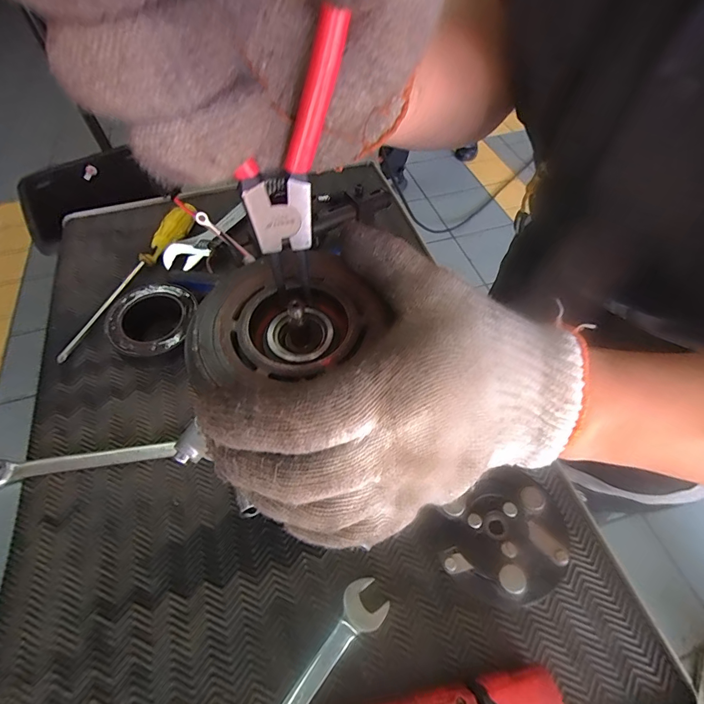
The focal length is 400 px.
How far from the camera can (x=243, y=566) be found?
1.013ft

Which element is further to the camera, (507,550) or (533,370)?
(507,550)

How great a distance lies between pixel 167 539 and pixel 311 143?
316 mm

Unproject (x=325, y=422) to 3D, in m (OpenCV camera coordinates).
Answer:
(-0.010, 0.026, 0.149)

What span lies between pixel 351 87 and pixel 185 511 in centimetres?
33.1

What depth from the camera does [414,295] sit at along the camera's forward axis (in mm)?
188

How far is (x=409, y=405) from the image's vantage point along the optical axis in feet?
0.503

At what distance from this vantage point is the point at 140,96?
109 millimetres

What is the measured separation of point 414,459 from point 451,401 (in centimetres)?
2.7

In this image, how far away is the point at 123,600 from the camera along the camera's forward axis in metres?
0.294

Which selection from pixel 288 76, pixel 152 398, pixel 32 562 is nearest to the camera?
pixel 288 76

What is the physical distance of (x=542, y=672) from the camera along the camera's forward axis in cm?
25.3

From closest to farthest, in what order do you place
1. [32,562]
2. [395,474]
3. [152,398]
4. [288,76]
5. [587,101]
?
[288,76] → [395,474] → [587,101] → [32,562] → [152,398]

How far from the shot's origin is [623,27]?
0.570 ft

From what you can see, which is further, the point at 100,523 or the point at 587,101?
the point at 100,523

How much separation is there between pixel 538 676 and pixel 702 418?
19.3 centimetres

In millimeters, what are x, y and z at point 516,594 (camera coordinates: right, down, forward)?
(113, 167, 277)

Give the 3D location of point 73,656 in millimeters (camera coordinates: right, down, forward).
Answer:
(-188, 205, 271)

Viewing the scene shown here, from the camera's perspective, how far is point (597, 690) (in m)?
0.267

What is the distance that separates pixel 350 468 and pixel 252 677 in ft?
0.702

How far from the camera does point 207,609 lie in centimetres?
29.0

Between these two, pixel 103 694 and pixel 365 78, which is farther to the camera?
pixel 103 694

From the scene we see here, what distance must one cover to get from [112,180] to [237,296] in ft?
4.771
